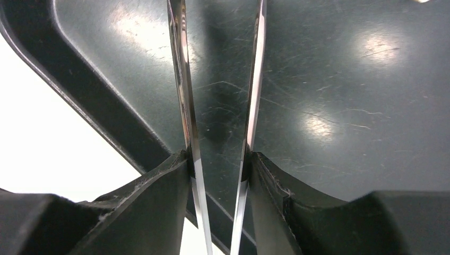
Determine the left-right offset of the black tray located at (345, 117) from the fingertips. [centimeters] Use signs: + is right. 8.9
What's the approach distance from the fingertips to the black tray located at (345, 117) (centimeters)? 2.7
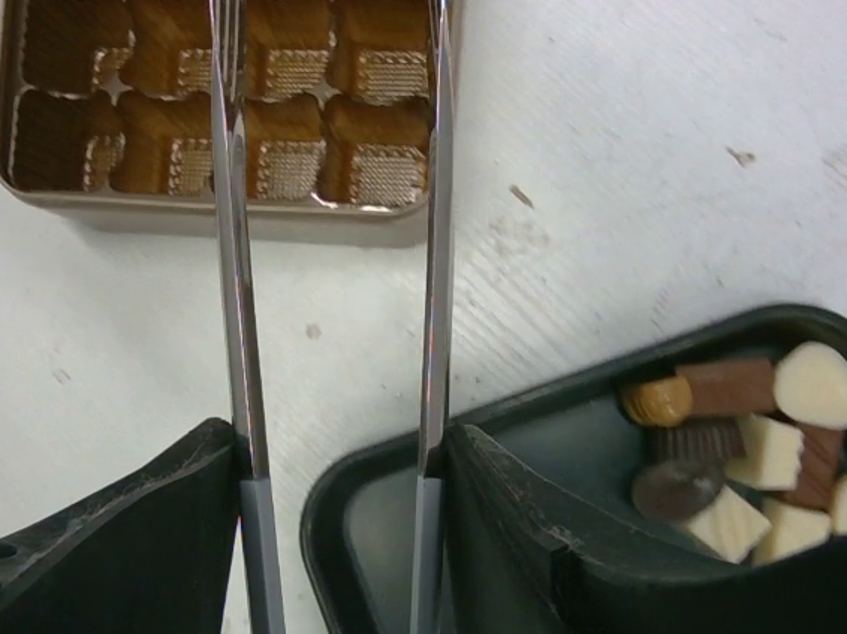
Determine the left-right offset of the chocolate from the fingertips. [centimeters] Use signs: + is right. 16.1
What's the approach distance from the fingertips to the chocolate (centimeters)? 5.2
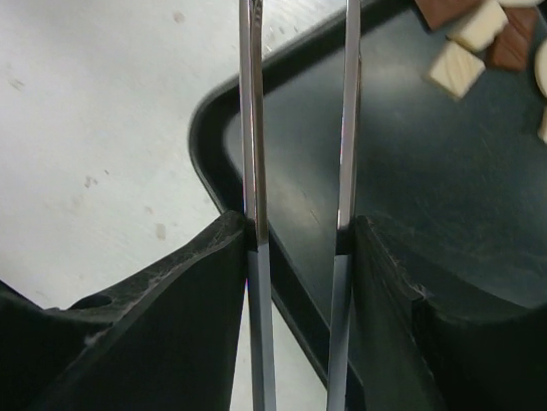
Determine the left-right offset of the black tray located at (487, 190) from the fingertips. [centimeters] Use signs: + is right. 11.7
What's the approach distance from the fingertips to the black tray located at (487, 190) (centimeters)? 8.4
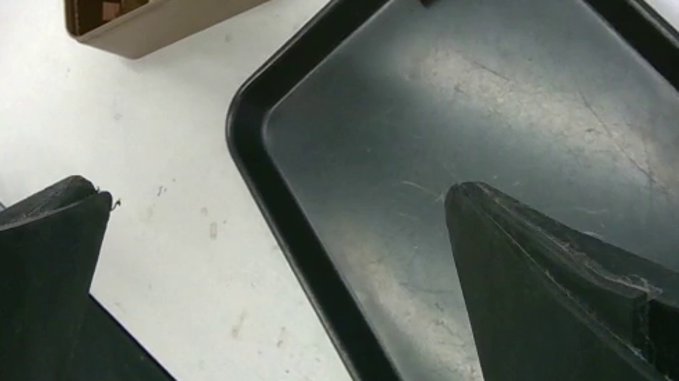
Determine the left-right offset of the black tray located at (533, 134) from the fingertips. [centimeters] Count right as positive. 14.0
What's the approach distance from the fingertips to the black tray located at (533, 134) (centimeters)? 12.3
